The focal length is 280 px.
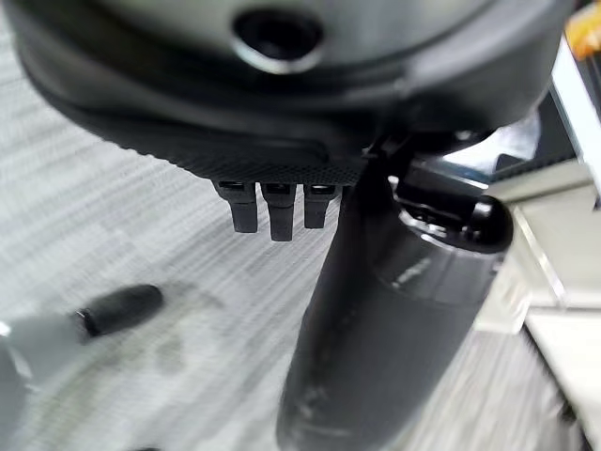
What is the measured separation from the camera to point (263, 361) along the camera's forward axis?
2.221 feet

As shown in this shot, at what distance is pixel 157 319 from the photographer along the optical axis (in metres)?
0.58

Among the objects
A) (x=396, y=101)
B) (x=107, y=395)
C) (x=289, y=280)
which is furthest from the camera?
(x=289, y=280)

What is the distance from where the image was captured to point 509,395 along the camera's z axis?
1.15 metres

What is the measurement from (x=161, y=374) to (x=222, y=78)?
66.0cm

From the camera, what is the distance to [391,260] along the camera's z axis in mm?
64

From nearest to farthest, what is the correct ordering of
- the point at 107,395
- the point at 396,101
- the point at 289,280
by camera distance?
the point at 396,101 < the point at 107,395 < the point at 289,280

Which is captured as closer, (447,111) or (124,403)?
(447,111)

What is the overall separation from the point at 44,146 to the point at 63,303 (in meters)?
0.30

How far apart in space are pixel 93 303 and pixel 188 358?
0.672 ft

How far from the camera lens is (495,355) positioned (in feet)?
3.74

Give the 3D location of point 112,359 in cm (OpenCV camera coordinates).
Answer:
(-37.4, 22.5, 53.3)

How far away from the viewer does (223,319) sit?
64.5 cm

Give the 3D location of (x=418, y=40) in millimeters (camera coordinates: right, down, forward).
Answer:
(17, -32, 47)

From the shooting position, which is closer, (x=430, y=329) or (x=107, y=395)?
(x=430, y=329)

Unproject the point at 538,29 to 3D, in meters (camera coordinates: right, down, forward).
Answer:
(0.035, -0.033, 0.045)

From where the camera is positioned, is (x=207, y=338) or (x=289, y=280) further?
(x=289, y=280)

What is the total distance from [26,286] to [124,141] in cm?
63.5

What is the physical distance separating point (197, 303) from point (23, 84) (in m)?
0.54

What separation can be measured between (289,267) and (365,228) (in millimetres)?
693

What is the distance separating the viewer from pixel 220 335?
0.63 metres

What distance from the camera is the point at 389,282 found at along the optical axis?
0.213 ft

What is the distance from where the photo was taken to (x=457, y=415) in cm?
98.2
